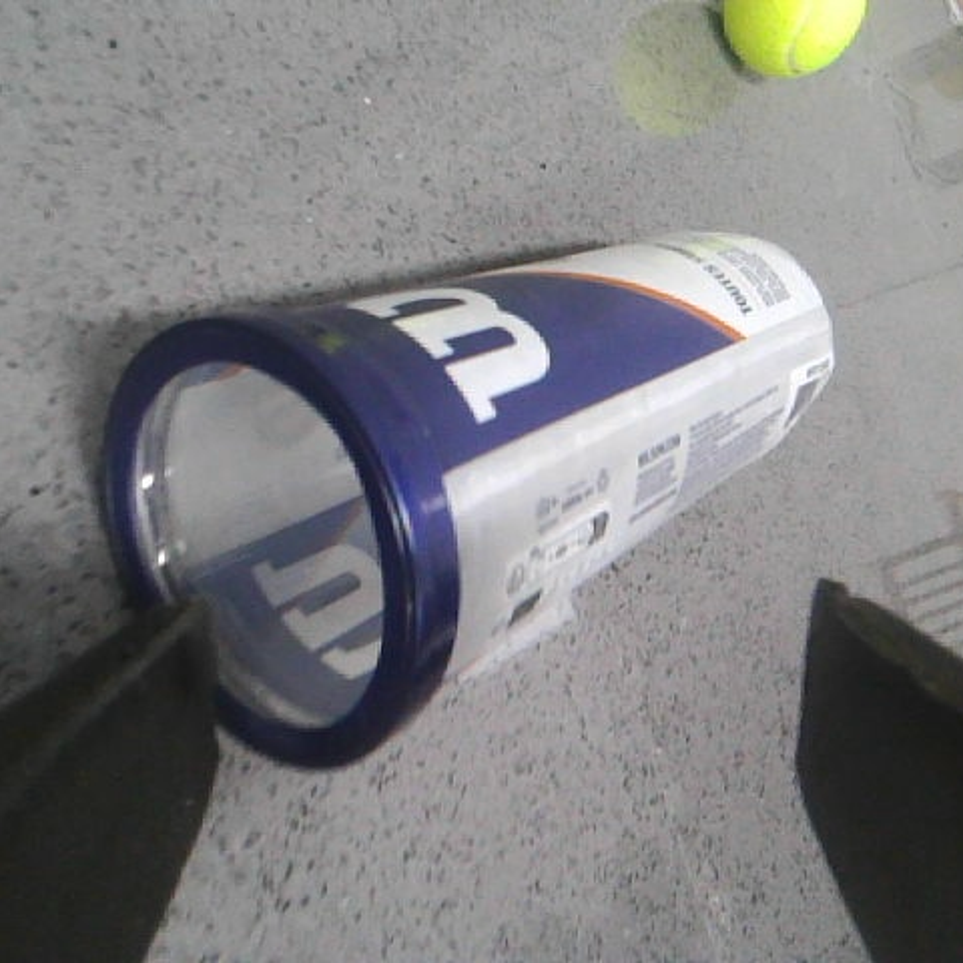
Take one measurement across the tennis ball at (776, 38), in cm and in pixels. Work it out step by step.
True size ≈ 5.9 cm
Endpoints: (727, 38), (853, 38)
Size in the image = 853 − 727 = 126 px
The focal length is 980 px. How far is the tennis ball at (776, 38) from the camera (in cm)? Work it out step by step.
Distance = focal length × true size / size in the image = 980 × 5.9 / 126 = 45.9 cm
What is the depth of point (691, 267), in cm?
25.9
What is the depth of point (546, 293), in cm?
20.9
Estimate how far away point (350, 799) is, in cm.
21.2
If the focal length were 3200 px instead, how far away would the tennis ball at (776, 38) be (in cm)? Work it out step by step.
Distance = focal length × true size / size in the image = 3200 × 5.9 / 126 = 149.8 cm
